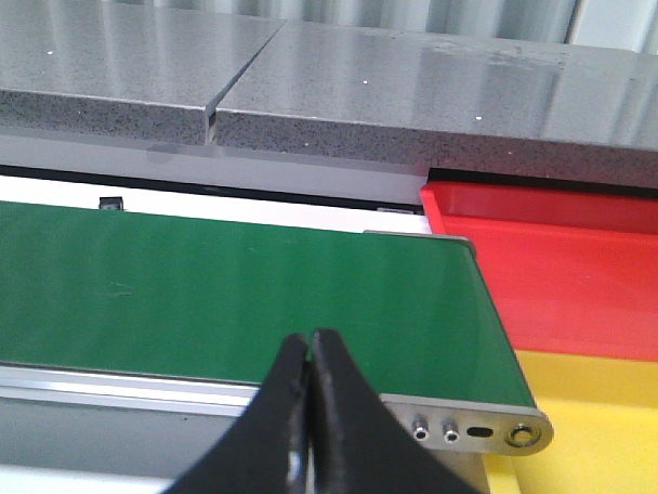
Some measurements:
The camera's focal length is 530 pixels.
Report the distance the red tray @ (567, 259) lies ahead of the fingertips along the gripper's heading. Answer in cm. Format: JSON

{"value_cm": 36.0}

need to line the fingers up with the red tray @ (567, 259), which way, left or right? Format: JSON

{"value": "right"}

